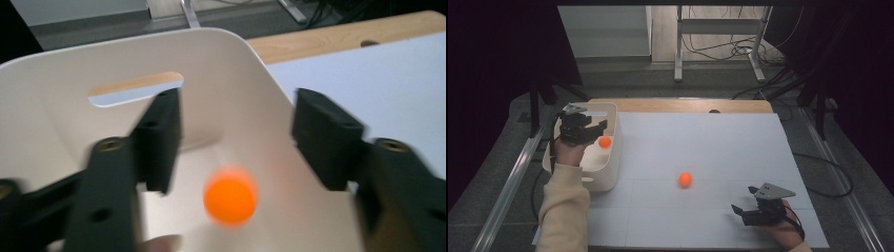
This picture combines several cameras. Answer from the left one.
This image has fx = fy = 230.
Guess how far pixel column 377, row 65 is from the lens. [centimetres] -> approximately 39.7 centimetres
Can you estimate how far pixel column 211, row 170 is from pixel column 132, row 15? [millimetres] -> approximately 1652 millimetres
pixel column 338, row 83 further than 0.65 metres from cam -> no
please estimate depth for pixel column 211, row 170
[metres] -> approximately 0.262 metres
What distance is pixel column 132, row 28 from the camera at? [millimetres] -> approximately 1533 millimetres
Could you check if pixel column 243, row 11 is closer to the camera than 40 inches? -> no
